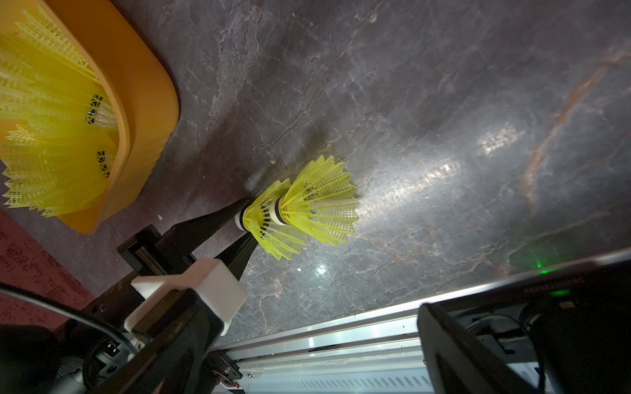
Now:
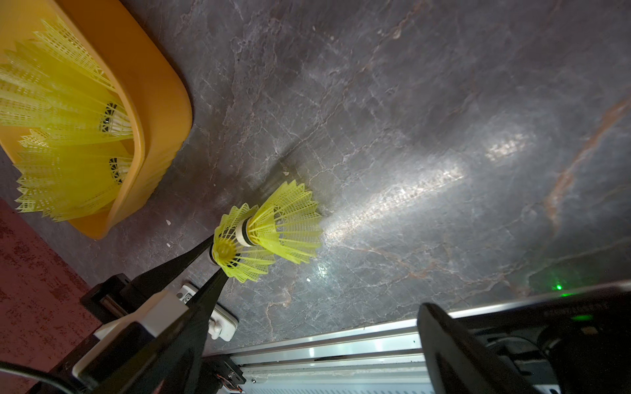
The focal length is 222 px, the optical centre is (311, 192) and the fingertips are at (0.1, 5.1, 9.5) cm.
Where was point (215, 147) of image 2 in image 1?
[203, 138]
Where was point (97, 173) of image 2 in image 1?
[84, 165]
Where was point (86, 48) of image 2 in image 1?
[69, 38]
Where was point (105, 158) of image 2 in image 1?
[91, 150]
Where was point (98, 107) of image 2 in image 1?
[83, 98]
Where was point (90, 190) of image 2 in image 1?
[78, 183]
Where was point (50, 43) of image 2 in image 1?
[32, 34]
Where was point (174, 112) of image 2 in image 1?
[159, 103]
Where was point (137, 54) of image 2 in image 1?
[121, 44]
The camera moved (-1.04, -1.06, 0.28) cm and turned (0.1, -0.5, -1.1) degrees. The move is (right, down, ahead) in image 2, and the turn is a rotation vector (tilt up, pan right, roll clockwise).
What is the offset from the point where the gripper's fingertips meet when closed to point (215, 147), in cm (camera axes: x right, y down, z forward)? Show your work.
Same point in image 1: (203, 138)
Lens distortion: small
With the camera's turn undone = (203, 138) rotated by (-0.1, 0.5, 1.1) degrees = (206, 137)
Shift in y = 137 - 147 = -10 px
Pixels from centre = 137 - 192 = -55 px
Depth = (focal length * move down - pixels from centre * move ahead) / shift = (222 * (-1.06) - (-55) * 0.28) / (-10) = (-235.32 - (-15.4)) / (-10) = -219.92 / (-10) = 22.0 cm
Right of the camera: about -9.5 cm
Down from the camera: about -4.2 cm
Offset = (right, down, depth) - fingertips = (-9.5, -4.2, 22.0) - (0.1, 5.1, 9.5) = (-9.6, -9.3, 12.5) cm
Between the fingers? no
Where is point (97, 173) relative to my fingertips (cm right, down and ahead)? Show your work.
Same point in image 1: (84, 165)
Lens distortion: small, but non-square pixels can throw off triangulation
Depth: about 21.0 cm
Right of the camera = (x - centre x) * depth / focal length = (97 - 311) * 21.0 / 222 = -20.2 cm
Down from the camera = (y - centre y) * depth / focal length = (173 - 192) * 21.0 / 222 = -1.8 cm
Offset = (right, down, depth) - fingertips = (-20.2, -1.8, 21.0) - (0.1, 5.1, 9.5) = (-20.3, -6.9, 11.5) cm
Between the fingers? no
